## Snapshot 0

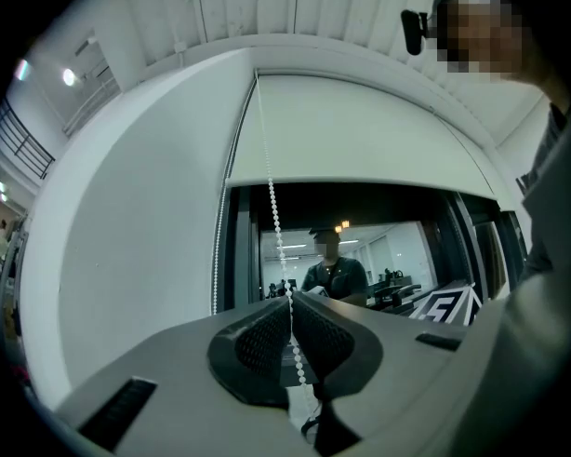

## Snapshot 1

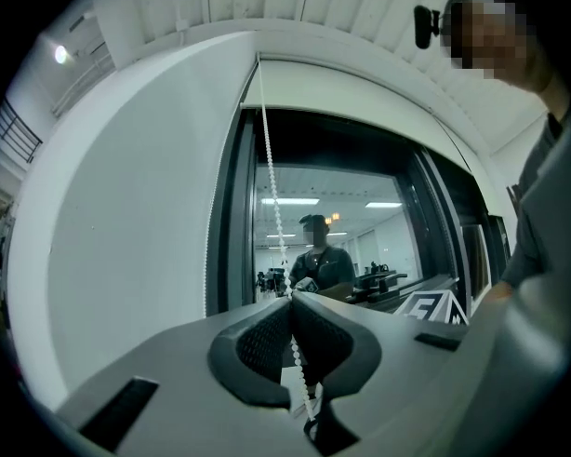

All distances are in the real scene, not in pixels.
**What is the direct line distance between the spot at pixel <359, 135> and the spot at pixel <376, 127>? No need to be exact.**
Looks like 0.09 metres.

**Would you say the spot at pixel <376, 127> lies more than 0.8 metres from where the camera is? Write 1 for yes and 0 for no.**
0

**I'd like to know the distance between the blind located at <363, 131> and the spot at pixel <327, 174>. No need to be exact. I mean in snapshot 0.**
Best guess: 0.29 metres.

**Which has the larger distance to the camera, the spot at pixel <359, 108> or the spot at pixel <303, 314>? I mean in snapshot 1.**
The spot at pixel <359, 108> is more distant.

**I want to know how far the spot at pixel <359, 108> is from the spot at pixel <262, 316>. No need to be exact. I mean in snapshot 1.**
Estimated: 0.78 metres.

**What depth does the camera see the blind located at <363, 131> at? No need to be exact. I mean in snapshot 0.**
Estimated at 0.40 metres.

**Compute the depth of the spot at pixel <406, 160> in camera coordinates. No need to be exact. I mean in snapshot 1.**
About 0.57 metres.

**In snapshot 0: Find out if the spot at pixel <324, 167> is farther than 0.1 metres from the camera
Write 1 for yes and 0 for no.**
1

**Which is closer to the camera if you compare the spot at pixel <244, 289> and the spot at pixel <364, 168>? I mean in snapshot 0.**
I'd say the spot at pixel <244, 289>.

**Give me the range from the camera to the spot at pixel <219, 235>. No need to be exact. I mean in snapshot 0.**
Maybe 0.29 metres.

